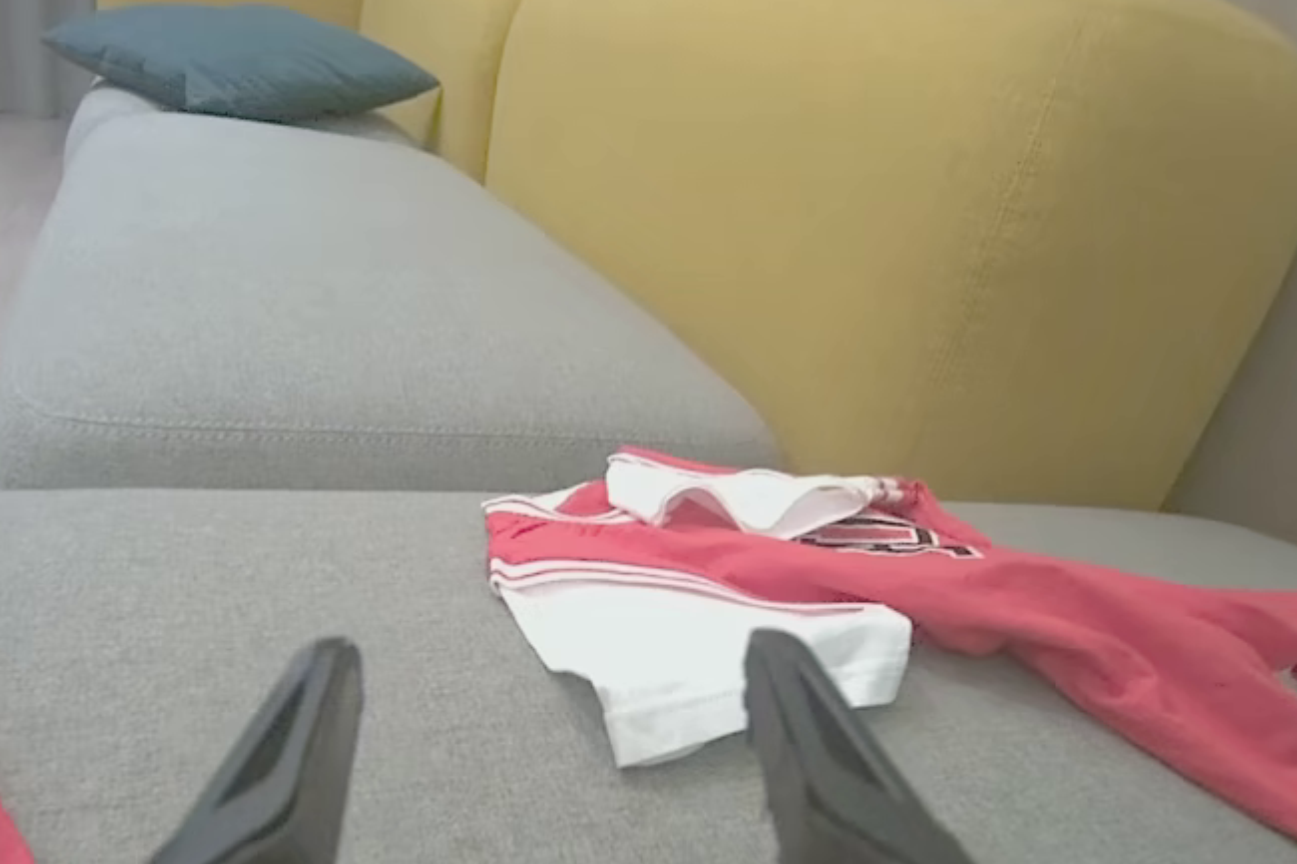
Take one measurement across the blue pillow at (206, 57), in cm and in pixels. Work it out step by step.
True size: about 64.9 cm
Endpoints: (46, 41), (435, 80)
Size in the image = sqrt((435 - 46)^2 + (80 - 41)^2) = 391 px
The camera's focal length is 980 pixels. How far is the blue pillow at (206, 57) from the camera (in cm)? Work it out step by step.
Depth = focal length * true size / size in the image = 980 * 64.9 / 391 = 162.7 cm
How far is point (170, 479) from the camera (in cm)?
56.2
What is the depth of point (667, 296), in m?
0.980
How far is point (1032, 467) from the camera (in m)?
0.718
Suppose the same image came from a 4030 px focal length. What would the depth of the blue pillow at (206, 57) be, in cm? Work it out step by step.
Depth = focal length * true size / size in the image = 4030 * 64.9 / 391 = 668.9 cm
